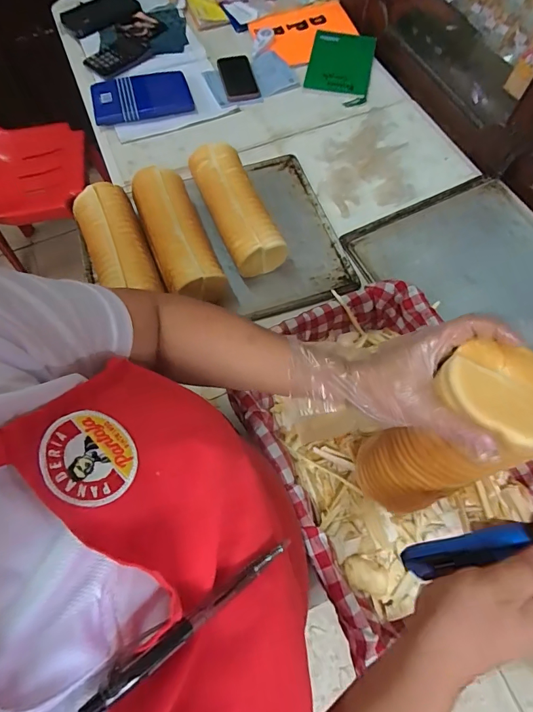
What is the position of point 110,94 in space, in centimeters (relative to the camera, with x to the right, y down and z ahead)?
(-32.9, -55.2, 75.5)

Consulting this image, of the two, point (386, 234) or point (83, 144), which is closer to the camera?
point (386, 234)

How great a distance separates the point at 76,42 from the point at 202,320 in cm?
90.6

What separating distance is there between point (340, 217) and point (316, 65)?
0.425 m

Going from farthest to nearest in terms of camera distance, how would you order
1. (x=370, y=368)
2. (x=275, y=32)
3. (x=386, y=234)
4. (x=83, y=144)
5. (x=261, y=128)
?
(x=83, y=144) → (x=275, y=32) → (x=261, y=128) → (x=386, y=234) → (x=370, y=368)

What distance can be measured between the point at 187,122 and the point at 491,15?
627 millimetres

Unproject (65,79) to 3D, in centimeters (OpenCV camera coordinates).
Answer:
(-67.1, -92.6, 118.4)

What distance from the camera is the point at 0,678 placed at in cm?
15.5

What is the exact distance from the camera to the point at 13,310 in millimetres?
212

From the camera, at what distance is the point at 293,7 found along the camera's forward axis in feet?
2.922

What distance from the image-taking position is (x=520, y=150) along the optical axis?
0.691 meters

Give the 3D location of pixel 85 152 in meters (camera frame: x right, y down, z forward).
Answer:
(-0.562, -0.636, 1.129)

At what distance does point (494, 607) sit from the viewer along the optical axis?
290 millimetres

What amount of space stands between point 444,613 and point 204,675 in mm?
182

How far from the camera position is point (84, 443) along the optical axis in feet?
0.680

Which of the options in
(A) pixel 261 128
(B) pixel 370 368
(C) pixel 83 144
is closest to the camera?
(B) pixel 370 368

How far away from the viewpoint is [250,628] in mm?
238

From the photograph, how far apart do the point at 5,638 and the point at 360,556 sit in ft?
1.352

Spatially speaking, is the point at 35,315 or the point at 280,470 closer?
the point at 35,315

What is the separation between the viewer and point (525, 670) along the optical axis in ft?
3.619

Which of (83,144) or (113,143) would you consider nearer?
(113,143)

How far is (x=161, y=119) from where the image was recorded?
77.3 centimetres

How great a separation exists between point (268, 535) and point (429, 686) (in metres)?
0.149
